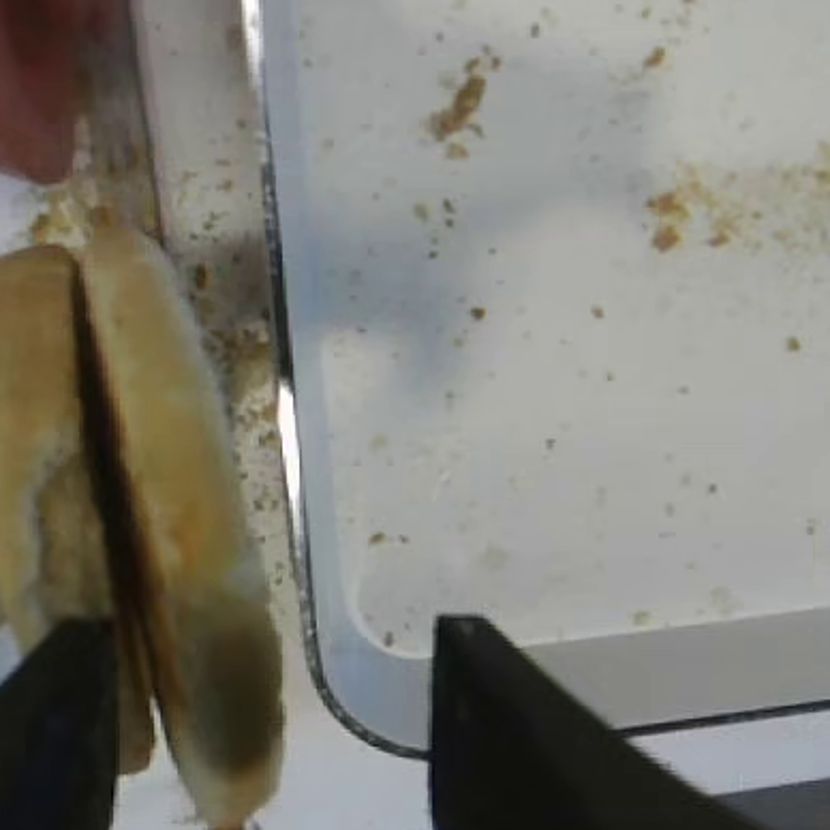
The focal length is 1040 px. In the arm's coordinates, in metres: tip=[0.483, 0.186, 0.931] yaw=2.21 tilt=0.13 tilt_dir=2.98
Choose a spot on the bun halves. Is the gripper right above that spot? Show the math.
Bun halves: pixel (178, 490)
Going straight down, the gripper lands at: (271, 667)
Error right in the image ≈ -0.011 m
Error up in the image ≈ 0.022 m
Image right, in the arm's axes = (cos(yaw), sin(yaw)) = (cos(2.21), sin(2.21)) = (-0.597, 0.803)
Image up, in the arm's axes = (-sin(yaw), cos(yaw)) = (-0.803, -0.597)
Move = error right × image right + error up × image up = -0.011 × (-0.597, 0.803) + 0.022 × (-0.803, -0.597) = (-0.011, -0.022) m
New position = tip + move = (0.483, 0.186) + (-0.011, -0.022) = (0.472, 0.164) m
Distance to move = √((-0.011)² + (-0.022)²) = 0.025 m
Lined up (within 0.02 m)? 0.025 ≥ 0.02, so no
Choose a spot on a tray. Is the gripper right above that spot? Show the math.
Tray: pixel (298, 544)
Going straight down, the gripper lands at: (271, 667)
Error right in the image ≈ 0.014 m
Error up in the image ≈ -0.017 m (measured in the arm's xy plane; from this camera angle, the point appears above the landing spot)
Image right, in the arm's axes = (cos(yaw), sin(yaw)) = (cos(2.21), sin(2.21)) = (-0.597, 0.803)
Image up, in the arm's axes = (-sin(yaw), cos(yaw)) = (-0.803, -0.597)
Move = error right × image right + error up × image up = 0.014 × (-0.597, 0.803) + (-0.017) × (-0.803, -0.597) = (0.005, 0.021) m
New position = tip + move = (0.483, 0.186) + (0.005, 0.021) = (0.488, 0.207) m
Distance to move = √(0.005² + 0.021²) = 0.022 m
Lined up (within 0.02 m)? 0.022 ≥ 0.02, so no
